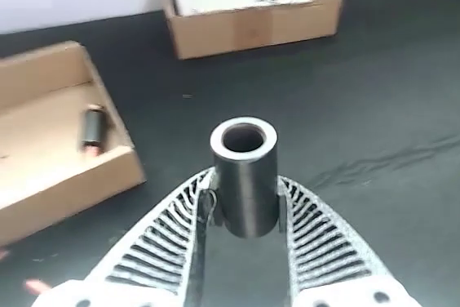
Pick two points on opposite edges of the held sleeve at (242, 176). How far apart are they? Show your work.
Physical size ≈ 4.1 cm
Edges: (241, 117), (245, 238)
Apparent size = √((245 − 241)² + (238 − 117)²) = 121 px
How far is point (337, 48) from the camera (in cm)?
43.2
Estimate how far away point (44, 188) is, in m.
0.255
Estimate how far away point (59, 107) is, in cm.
35.2
